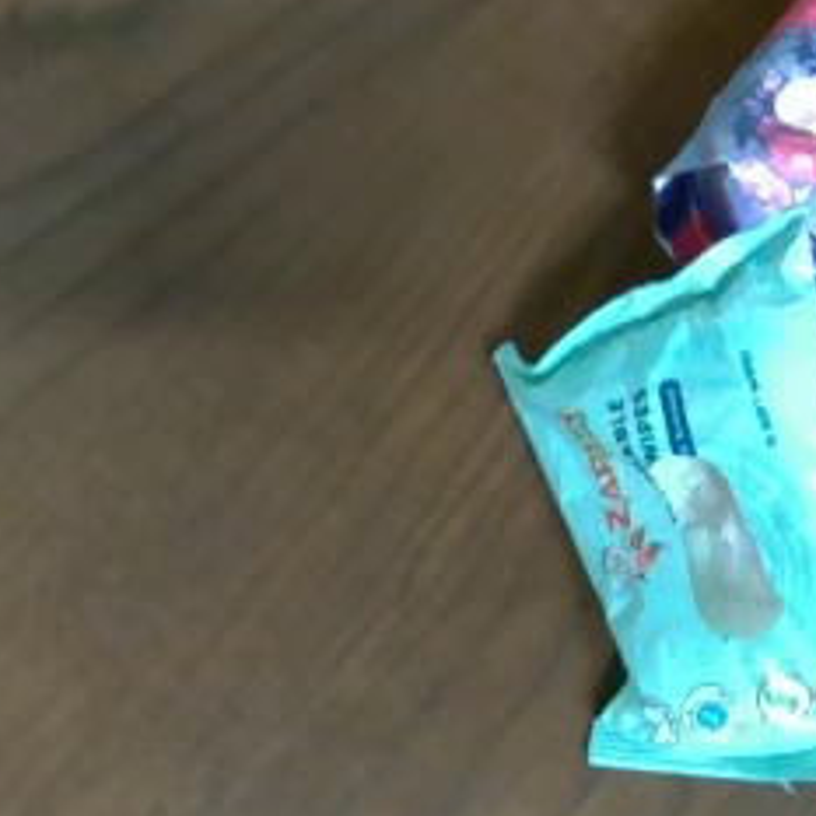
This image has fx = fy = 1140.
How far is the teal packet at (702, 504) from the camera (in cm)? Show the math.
Actual span ≈ 11.7 cm
Opposite edges: (626, 295), (802, 779)
Apparent span = √((802 - 626)² + (779 - 295)²) = 515 px
Depth = focal length · actual span / apparent span = 1140 · 11.7 / 515 = 25.9 cm
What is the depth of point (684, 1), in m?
0.305
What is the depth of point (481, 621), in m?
0.288
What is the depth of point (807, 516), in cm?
23.7
